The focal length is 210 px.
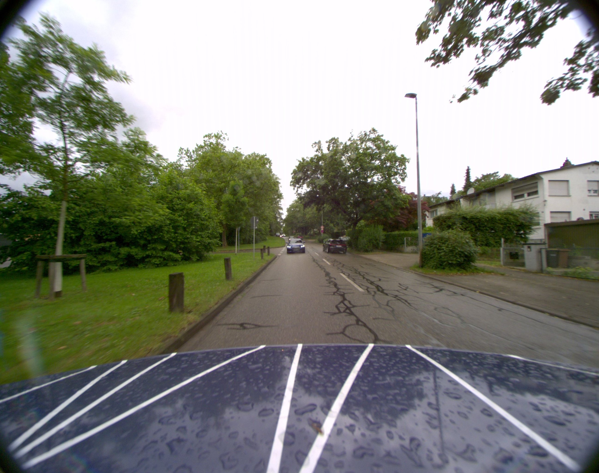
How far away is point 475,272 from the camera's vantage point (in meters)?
9.05

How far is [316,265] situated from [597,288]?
1010 centimetres

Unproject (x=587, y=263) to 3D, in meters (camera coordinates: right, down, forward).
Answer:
(12.27, 1.06, 9.00)

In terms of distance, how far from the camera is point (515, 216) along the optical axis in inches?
524

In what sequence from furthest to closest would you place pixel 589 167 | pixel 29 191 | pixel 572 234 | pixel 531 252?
pixel 589 167
pixel 572 234
pixel 29 191
pixel 531 252

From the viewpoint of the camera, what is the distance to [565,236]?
1239 cm

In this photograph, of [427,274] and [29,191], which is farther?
[29,191]

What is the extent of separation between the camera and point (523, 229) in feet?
44.5

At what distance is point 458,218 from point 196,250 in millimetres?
16939

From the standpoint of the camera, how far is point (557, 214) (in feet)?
55.4

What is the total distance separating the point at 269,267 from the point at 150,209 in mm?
7427

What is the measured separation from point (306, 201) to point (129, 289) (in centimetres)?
2179

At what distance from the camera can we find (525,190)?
1825 centimetres

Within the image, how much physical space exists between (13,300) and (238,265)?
794 cm

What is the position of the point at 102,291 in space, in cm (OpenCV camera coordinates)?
(-582, 155, 617)

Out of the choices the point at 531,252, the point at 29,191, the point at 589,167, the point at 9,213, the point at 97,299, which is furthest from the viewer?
the point at 589,167

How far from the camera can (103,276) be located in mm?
9716

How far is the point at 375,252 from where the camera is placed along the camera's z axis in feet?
64.5

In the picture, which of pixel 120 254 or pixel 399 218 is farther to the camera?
pixel 399 218

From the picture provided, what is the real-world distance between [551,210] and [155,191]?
29041 mm

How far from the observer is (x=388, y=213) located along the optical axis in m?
19.8

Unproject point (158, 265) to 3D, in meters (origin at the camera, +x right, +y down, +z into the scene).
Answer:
(-8.79, 1.65, 13.02)

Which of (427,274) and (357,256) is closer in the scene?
(427,274)
